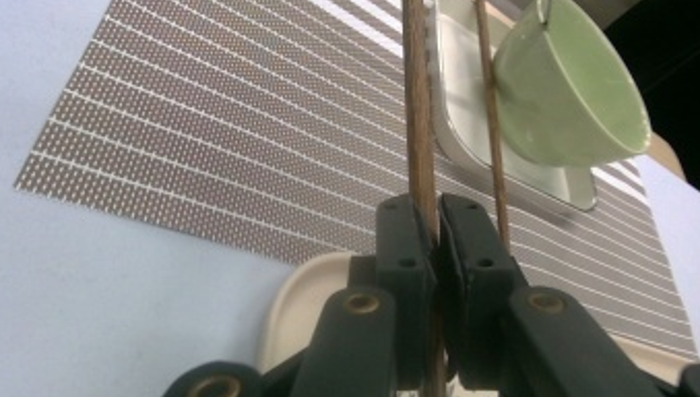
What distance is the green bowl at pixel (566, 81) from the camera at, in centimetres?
It's about 23.7 cm away.

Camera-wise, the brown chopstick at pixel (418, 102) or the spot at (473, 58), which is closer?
The brown chopstick at pixel (418, 102).

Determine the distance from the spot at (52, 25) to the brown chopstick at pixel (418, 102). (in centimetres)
Roughly 13.7 cm.

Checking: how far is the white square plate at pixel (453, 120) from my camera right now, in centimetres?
Its depth is about 27.8 cm.

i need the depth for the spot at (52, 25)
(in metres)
Depth: 0.169 m.

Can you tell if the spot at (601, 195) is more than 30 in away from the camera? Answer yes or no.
No

